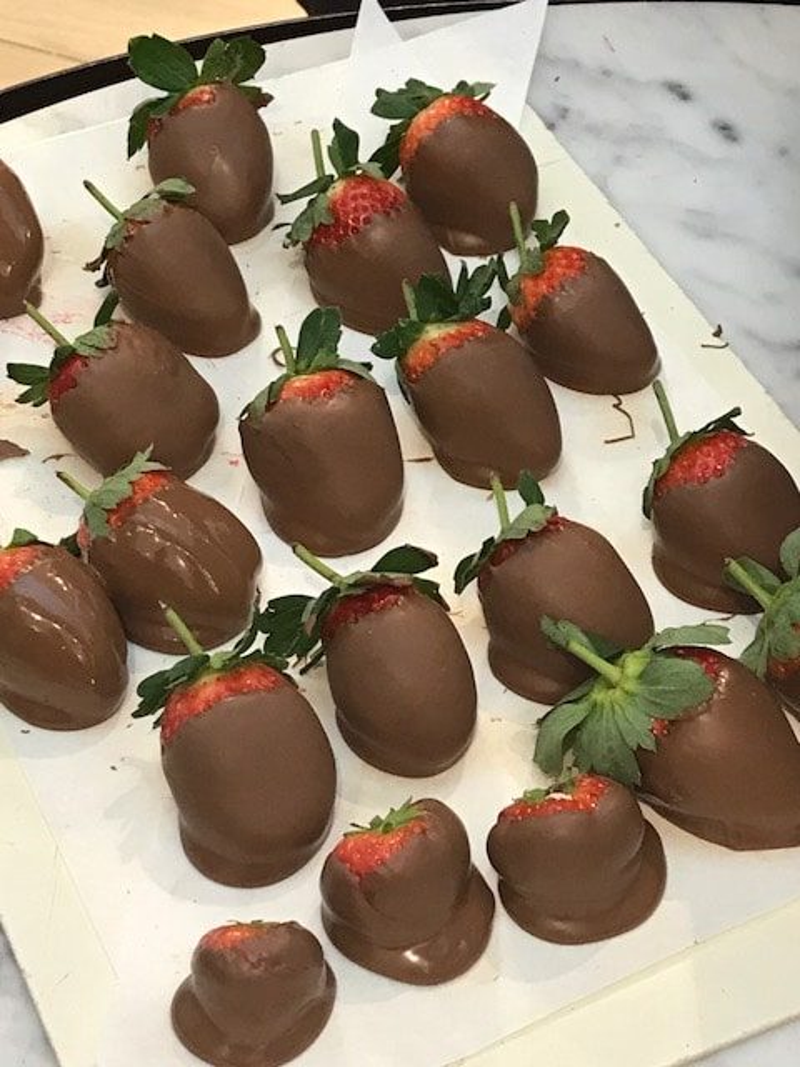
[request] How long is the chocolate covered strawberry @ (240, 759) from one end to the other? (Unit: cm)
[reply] 6.6 cm end to end.
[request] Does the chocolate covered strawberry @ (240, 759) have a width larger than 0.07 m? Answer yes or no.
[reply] No.
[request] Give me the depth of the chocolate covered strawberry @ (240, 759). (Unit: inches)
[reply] Depth: 23.6 in.
